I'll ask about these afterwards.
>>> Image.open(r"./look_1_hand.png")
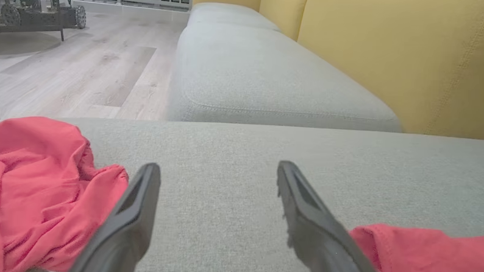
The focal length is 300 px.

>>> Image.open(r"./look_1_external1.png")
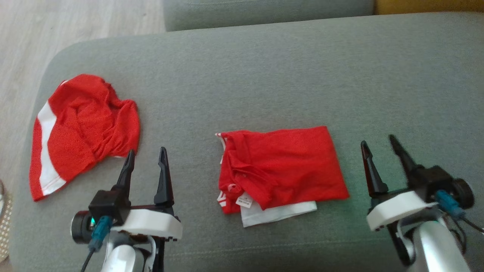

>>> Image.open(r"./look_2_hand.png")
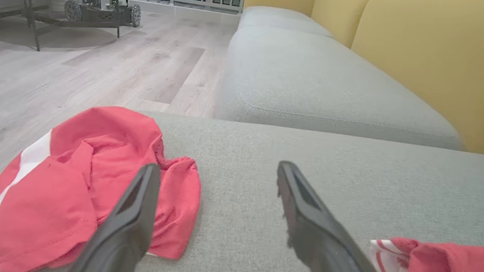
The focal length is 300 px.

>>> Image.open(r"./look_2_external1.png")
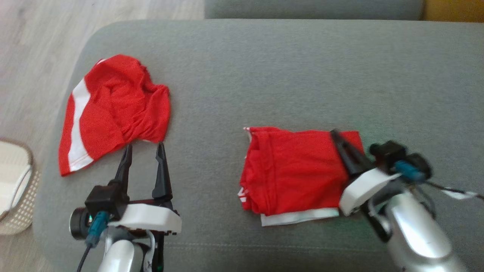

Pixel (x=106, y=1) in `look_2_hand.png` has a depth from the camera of 268.5 centimetres.
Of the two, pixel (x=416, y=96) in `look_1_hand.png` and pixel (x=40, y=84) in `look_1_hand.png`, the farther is pixel (x=40, y=84) in `look_1_hand.png`.
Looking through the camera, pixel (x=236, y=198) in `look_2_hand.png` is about 30.9 centimetres away.
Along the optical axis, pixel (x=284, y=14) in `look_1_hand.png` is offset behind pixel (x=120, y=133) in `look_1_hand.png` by 153.7 centimetres.
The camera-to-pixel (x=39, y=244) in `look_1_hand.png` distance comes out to 19.1 centimetres.
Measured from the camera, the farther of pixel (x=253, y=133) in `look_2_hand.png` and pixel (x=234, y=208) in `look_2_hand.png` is pixel (x=253, y=133) in `look_2_hand.png`.
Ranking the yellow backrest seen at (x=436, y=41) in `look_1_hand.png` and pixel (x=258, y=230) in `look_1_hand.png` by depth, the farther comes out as the yellow backrest seen at (x=436, y=41) in `look_1_hand.png`.
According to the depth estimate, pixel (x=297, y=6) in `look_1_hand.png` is 174.2 centimetres from the camera.
